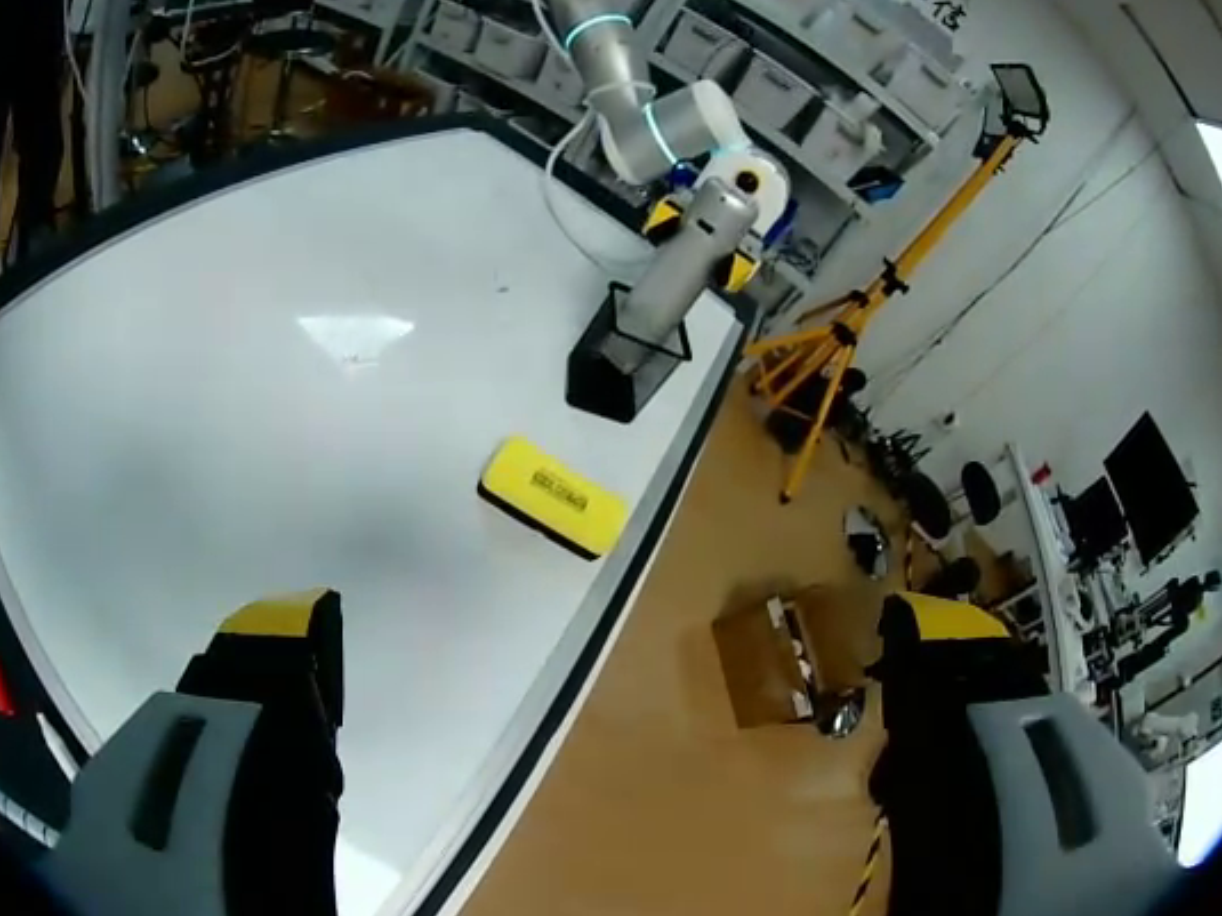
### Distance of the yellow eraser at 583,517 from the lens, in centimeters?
~35.1 cm

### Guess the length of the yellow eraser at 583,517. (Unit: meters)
~0.111 m

